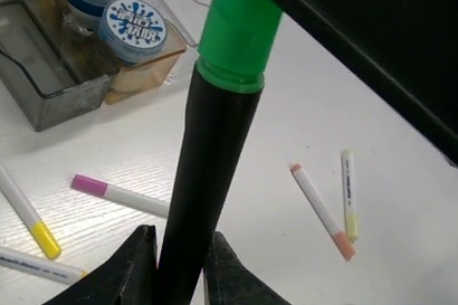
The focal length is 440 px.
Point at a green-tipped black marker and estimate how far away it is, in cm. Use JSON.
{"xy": [242, 20], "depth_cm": 8.5}
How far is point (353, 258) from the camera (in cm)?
50.3
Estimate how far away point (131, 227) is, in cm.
40.6
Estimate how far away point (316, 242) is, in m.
0.490
